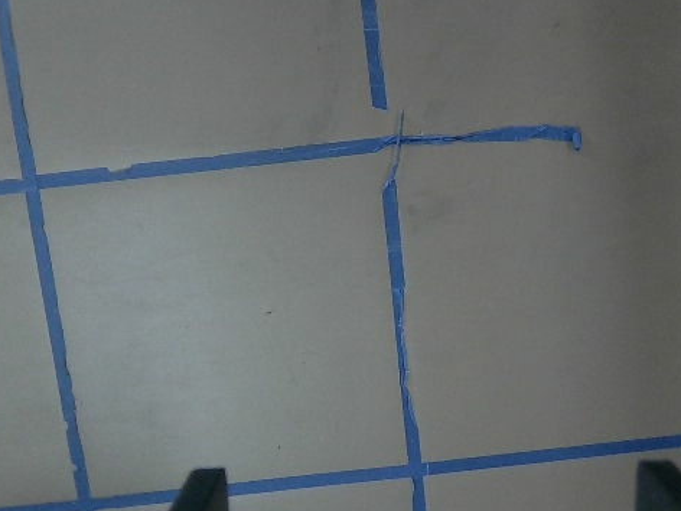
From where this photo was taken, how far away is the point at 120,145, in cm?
46.2
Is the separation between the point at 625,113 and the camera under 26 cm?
No.
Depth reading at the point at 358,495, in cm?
49.7
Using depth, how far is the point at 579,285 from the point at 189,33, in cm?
31.8
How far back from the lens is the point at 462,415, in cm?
48.4
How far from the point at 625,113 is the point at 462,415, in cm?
24.1
